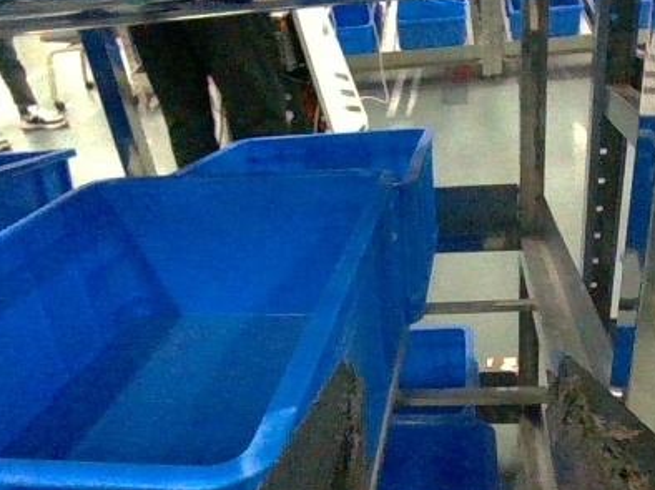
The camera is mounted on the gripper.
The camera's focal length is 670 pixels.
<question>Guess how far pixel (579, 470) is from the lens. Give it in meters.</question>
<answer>0.082 m.</answer>
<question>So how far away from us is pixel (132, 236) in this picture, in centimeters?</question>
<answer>74.9 cm.</answer>
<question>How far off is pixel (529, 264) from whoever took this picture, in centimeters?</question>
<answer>95.5 cm.</answer>
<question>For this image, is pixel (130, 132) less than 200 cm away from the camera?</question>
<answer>Yes.</answer>
